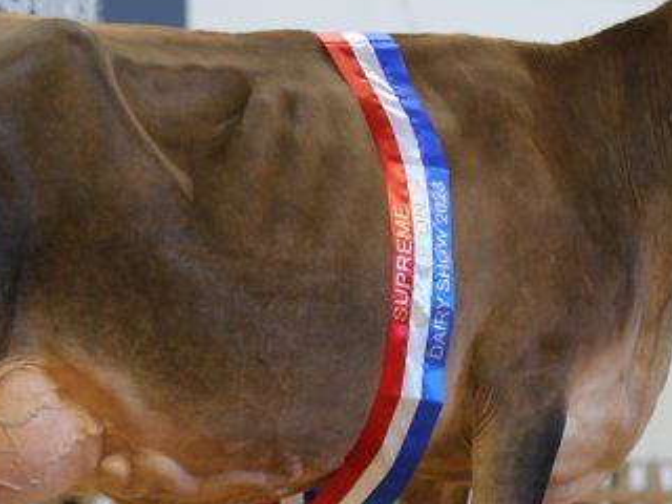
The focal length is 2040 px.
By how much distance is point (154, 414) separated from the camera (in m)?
4.49

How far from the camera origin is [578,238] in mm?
4908

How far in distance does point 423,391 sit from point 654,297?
0.77m

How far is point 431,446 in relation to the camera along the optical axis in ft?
15.9

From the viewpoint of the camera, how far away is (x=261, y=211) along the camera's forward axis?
4.57 meters

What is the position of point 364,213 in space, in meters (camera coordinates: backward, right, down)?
(-4.67, 0.06, -0.09)

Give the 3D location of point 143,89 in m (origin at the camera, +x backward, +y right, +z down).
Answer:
(-4.61, -0.44, -0.37)

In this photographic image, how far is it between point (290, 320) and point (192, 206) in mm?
337

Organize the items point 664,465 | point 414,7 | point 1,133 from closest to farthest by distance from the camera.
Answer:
point 1,133, point 664,465, point 414,7

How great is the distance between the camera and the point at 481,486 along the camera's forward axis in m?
4.72

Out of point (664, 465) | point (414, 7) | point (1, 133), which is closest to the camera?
point (1, 133)

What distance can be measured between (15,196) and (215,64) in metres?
0.65

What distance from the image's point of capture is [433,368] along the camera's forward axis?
4691 mm

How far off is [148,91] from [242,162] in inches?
10.6

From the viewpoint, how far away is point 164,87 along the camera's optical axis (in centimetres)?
464

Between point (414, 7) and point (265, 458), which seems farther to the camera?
point (414, 7)

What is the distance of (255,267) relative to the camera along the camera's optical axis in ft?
14.9

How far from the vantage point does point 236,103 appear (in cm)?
469

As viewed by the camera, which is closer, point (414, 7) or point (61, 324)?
point (61, 324)

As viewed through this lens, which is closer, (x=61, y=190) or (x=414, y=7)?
(x=61, y=190)

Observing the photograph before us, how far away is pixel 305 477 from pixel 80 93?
1.04m

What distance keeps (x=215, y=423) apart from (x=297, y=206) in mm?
524

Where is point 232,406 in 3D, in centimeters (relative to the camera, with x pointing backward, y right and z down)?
(-453, -23, 34)
